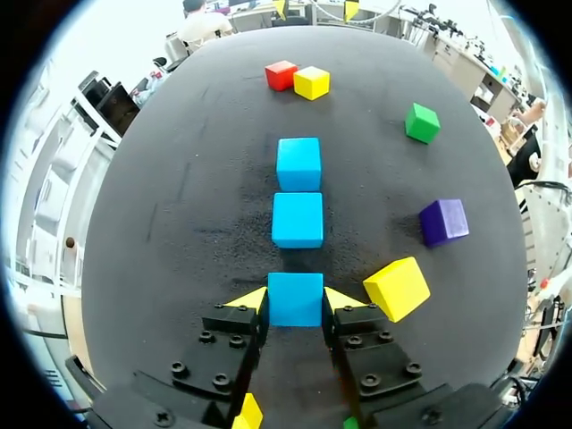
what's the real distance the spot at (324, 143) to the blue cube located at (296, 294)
Looks like 13.5 cm.
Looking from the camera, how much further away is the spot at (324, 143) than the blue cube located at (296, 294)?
Around 6.8 cm, I think.
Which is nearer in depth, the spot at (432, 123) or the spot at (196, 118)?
Closer: the spot at (432, 123)
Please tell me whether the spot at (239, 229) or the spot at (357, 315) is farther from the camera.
That's the spot at (239, 229).
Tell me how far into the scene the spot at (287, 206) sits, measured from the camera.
Approximately 11.5 cm.
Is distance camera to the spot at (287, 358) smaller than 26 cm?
Yes.
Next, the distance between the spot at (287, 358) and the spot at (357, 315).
Just about 7.7 cm.
